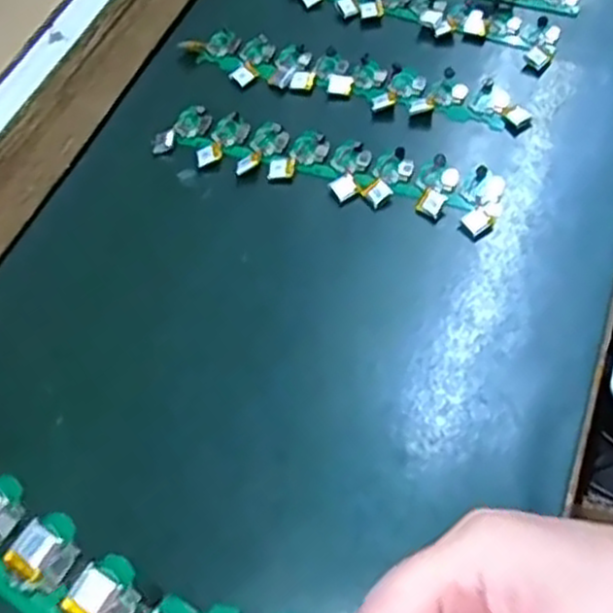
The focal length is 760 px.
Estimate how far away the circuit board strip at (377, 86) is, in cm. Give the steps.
Endpoints: (177, 46), (530, 113)
True size ≈ 24.8 cm
Apparent size = √((530 − 177)² + (113 − 46)²) = 359 px
Depth = focal length × true size ÷ apparent size = 760 × 24.8 ÷ 359 = 52.5 cm
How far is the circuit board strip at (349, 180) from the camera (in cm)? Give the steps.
Endpoints: (172, 125), (502, 207)
True size ≈ 21.6 cm
Apparent size = √((502 − 172)² + (207 − 125)²) = 340 px
Depth = focal length × true size ÷ apparent size = 760 × 21.6 ÷ 340 = 48.3 cm
